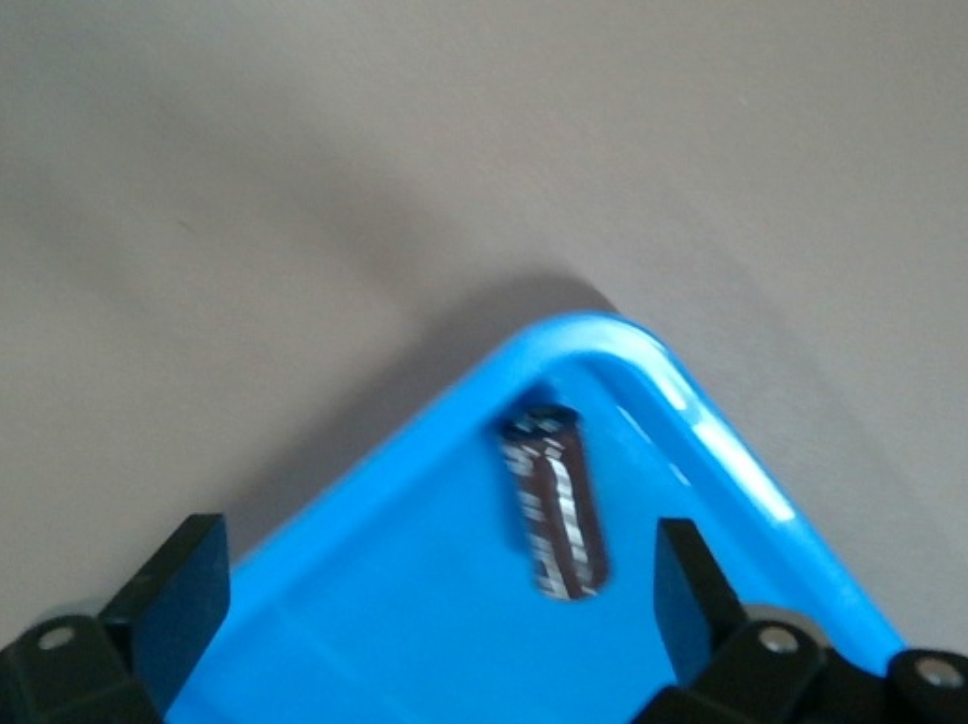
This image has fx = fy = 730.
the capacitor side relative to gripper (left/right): right
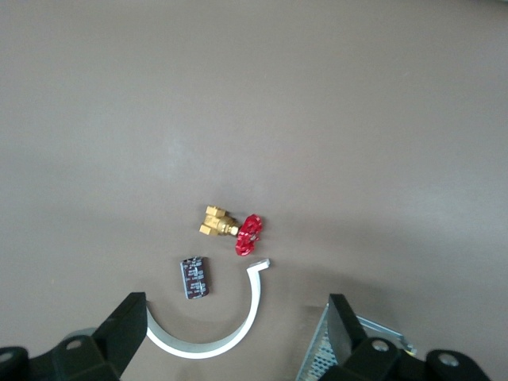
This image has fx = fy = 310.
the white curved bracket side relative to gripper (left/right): left
